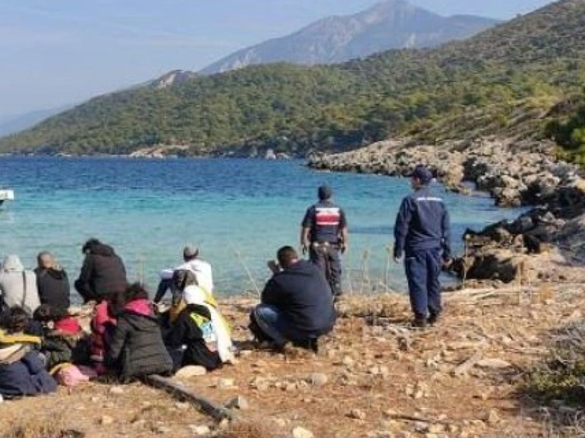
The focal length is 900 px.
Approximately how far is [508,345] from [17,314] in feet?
16.2

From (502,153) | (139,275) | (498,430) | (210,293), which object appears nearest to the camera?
(498,430)

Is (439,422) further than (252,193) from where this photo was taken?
No

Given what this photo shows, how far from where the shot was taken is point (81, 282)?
11.9 meters

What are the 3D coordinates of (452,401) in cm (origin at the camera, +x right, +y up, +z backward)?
(132, -152, -760)

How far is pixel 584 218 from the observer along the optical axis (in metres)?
24.3

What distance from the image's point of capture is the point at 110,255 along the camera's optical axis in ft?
39.3

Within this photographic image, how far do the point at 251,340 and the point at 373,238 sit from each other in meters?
16.9

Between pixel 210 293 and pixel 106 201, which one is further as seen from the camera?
pixel 106 201

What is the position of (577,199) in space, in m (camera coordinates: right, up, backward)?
(10.20, 0.70, -33.51)

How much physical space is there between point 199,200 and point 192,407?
39228mm

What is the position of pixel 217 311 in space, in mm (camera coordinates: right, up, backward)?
(-769, -944, -9157)

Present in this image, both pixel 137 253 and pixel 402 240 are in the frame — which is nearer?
pixel 402 240

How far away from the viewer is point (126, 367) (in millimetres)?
8317

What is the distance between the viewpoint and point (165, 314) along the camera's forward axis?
963 centimetres

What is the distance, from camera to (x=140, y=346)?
8.39m

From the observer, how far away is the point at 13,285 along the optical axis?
11.3 m

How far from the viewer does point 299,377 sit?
337 inches

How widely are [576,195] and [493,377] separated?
27.2 meters

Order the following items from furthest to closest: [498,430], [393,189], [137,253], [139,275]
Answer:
[393,189]
[137,253]
[139,275]
[498,430]

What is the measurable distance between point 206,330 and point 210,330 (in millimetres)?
52

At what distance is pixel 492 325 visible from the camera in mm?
10423

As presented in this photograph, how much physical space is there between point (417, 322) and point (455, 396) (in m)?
2.61
